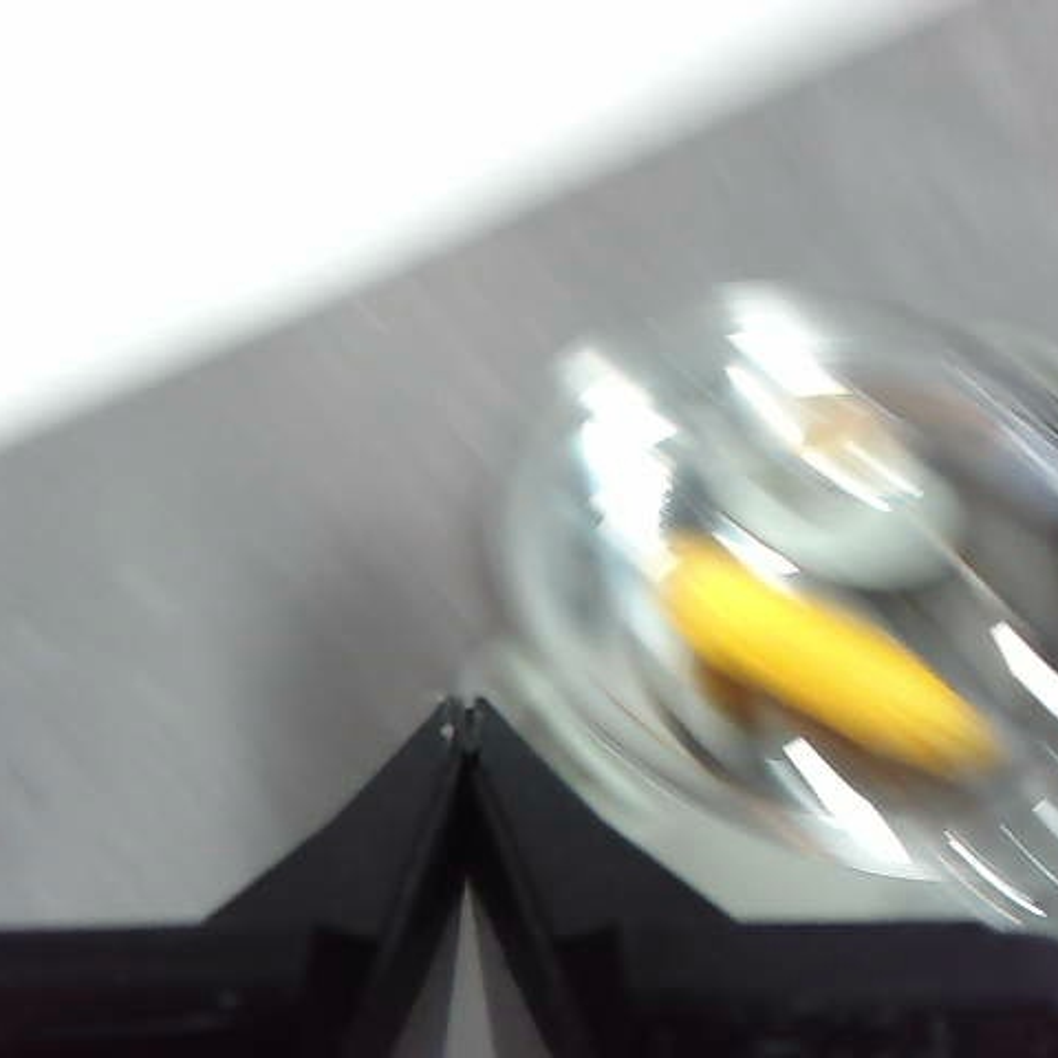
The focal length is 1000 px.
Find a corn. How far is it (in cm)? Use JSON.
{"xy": [816, 655], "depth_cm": 42.7}
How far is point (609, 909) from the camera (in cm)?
7.9
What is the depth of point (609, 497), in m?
0.458
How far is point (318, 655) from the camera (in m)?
0.551
